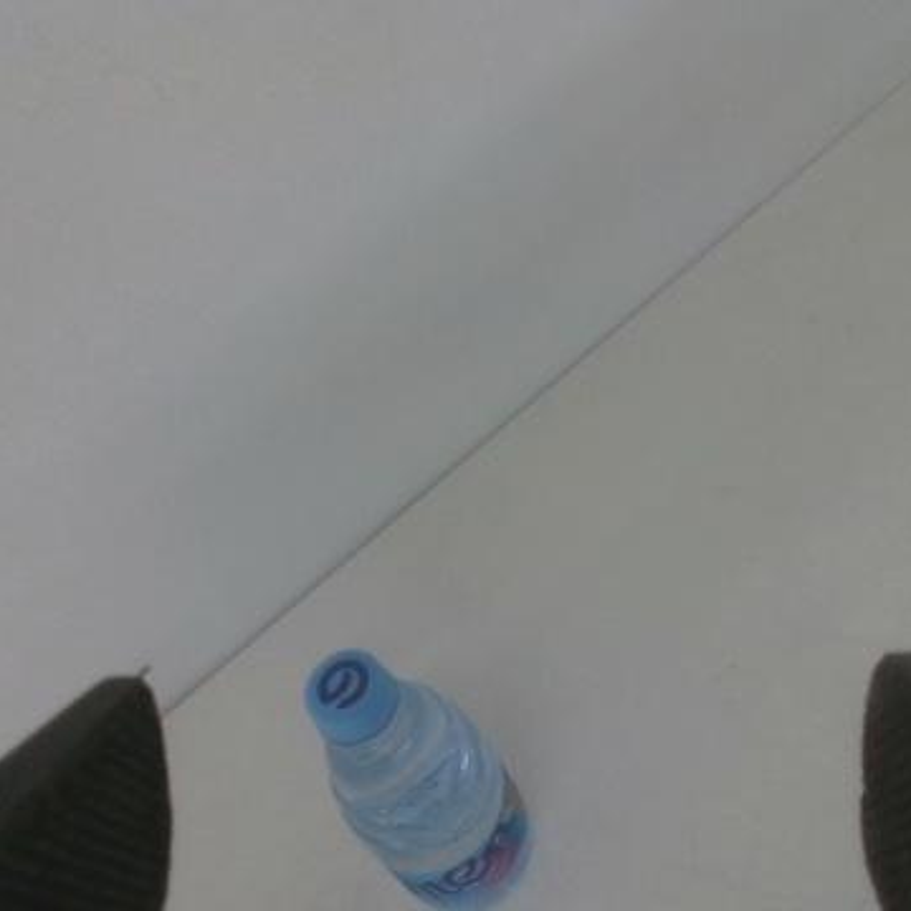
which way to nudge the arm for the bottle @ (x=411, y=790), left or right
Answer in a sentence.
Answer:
The bottle @ (x=411, y=790) is positioned to the gripper's left.
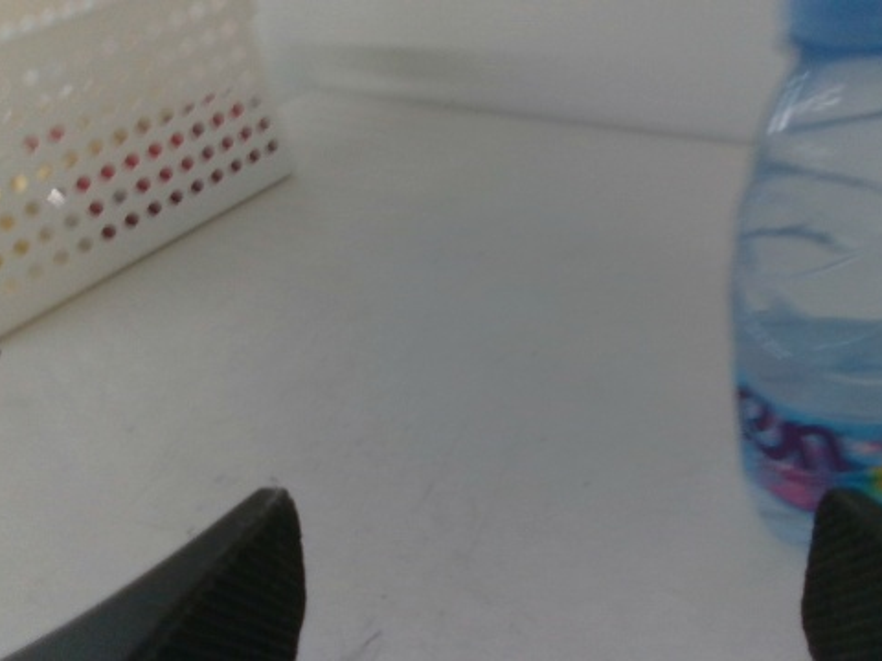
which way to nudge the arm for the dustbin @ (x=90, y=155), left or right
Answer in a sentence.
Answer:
The dustbin @ (x=90, y=155) is positioned to the gripper's left.
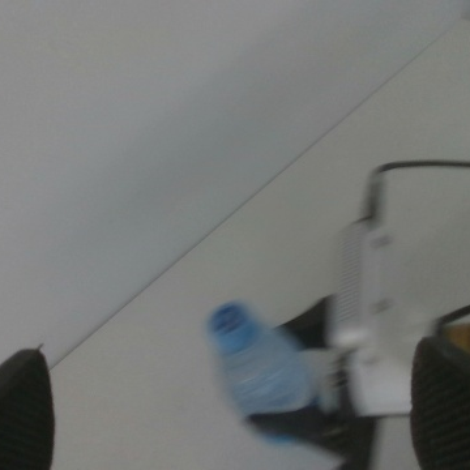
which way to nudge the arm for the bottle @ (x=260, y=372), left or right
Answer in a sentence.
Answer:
The bottle @ (x=260, y=372) is positioned to the gripper's right.
